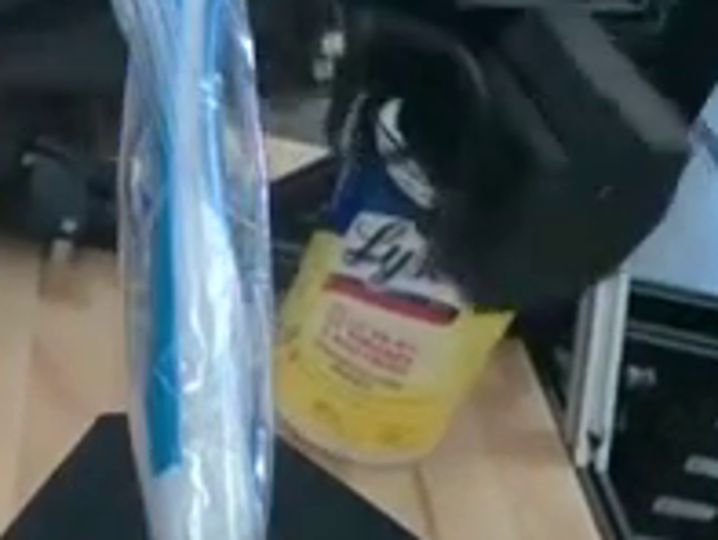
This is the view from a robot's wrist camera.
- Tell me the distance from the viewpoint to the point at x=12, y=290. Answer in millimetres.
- It's 659 mm away.
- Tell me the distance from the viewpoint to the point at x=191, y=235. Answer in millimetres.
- It's 99 mm away.
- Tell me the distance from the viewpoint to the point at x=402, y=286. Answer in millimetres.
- It's 588 mm away.
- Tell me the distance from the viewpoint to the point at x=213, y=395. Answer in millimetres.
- It's 93 mm away.
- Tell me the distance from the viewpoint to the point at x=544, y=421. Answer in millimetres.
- It's 751 mm away.
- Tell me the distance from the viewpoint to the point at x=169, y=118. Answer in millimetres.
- It's 102 mm away.
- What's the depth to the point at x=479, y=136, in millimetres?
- 345 mm, roughly.
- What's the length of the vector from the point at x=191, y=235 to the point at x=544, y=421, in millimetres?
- It's about 670 mm.
